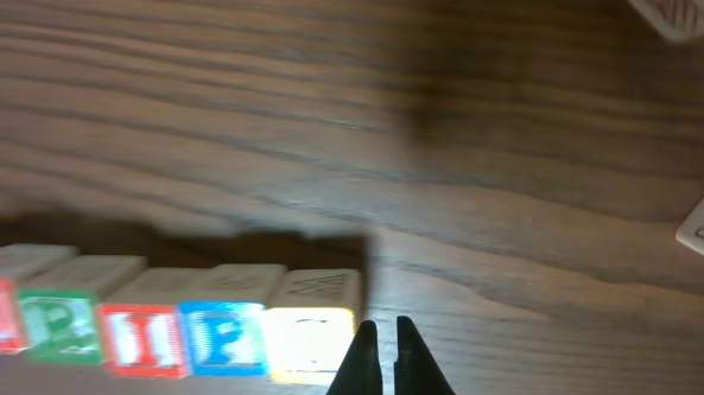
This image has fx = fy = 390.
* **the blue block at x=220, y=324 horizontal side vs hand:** left
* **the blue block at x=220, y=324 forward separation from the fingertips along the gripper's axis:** 1.2 in
